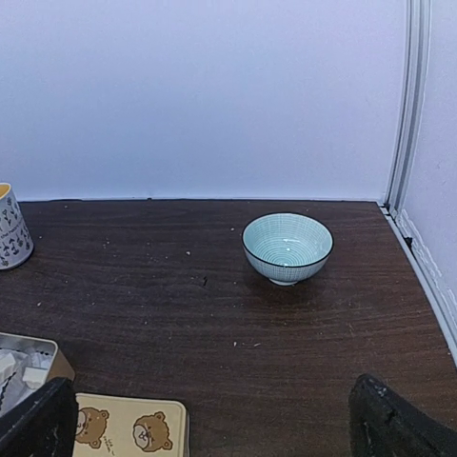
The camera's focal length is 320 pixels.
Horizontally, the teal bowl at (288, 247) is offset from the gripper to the right.
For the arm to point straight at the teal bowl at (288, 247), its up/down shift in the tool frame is 4.2 inches down.
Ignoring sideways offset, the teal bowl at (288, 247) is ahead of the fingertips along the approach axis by 12.2 inches.
